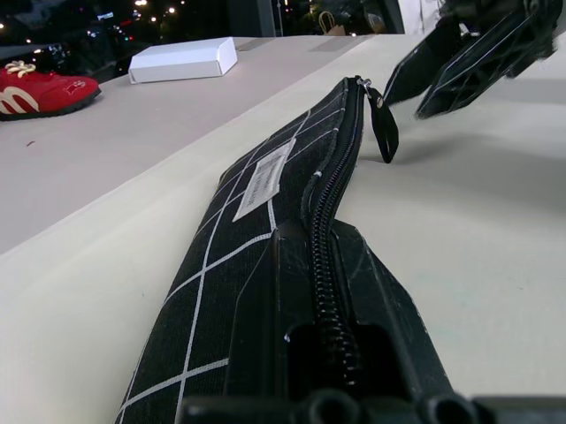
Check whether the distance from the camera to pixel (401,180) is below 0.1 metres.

No

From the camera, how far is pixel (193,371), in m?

0.105 metres

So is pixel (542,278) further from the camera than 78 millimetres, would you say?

Yes

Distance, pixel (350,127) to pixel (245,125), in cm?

23.8 centimetres

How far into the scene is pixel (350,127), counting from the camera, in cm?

14.7 centimetres

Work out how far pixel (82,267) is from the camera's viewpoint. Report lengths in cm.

21.8 centimetres

